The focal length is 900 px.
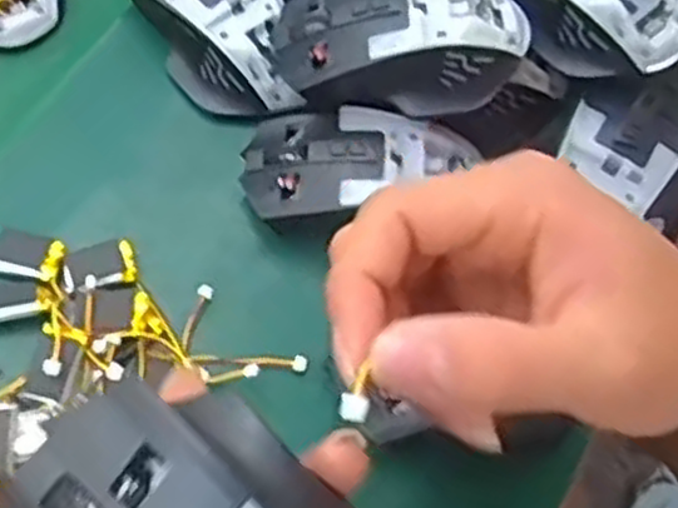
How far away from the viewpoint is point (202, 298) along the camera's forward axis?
0.41 meters

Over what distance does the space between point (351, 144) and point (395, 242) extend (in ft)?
0.59

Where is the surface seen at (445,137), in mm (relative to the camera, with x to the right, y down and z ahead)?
(50, -56, 428)

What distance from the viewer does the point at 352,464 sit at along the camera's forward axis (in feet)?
0.74

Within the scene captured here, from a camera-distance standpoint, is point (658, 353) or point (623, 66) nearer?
point (658, 353)

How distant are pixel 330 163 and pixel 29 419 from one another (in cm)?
16.6

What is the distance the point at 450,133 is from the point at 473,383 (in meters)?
0.23

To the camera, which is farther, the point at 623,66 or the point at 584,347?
the point at 623,66

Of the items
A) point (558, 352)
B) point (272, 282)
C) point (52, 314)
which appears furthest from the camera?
point (272, 282)

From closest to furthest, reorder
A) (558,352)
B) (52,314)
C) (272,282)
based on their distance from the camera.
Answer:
(558,352) → (52,314) → (272,282)

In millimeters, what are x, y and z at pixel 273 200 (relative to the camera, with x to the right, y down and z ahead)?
(-30, -25, 411)

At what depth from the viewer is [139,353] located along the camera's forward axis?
38.4 cm

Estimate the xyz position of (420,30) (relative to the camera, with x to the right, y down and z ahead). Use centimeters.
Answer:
(3.6, -9.8, 39.1)

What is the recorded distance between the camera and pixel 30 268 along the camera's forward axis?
0.39 m

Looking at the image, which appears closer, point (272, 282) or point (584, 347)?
point (584, 347)

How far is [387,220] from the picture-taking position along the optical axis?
23.0cm

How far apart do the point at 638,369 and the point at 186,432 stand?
109mm

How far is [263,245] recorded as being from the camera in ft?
1.40

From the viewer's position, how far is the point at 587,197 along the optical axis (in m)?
0.24

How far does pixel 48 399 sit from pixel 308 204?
13.7 centimetres

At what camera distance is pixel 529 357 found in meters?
0.22

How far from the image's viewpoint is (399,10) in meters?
0.39

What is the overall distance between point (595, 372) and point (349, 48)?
216mm
